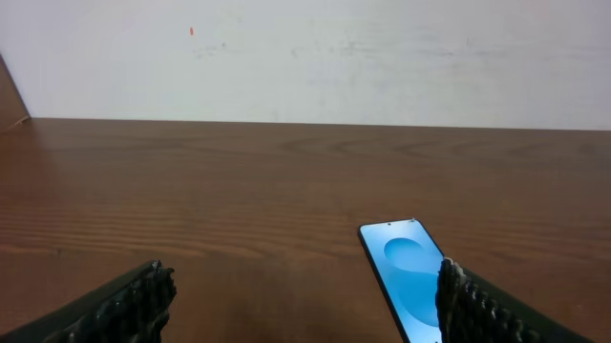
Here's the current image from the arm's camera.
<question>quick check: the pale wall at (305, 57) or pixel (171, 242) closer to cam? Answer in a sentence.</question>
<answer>That would be pixel (171, 242).</answer>
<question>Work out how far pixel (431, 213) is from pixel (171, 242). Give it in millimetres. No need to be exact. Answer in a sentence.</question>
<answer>I get 305 mm.</answer>
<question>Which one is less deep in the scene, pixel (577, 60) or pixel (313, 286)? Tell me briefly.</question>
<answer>pixel (313, 286)</answer>
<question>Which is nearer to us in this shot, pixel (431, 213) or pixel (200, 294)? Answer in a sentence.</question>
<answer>I'd say pixel (200, 294).</answer>
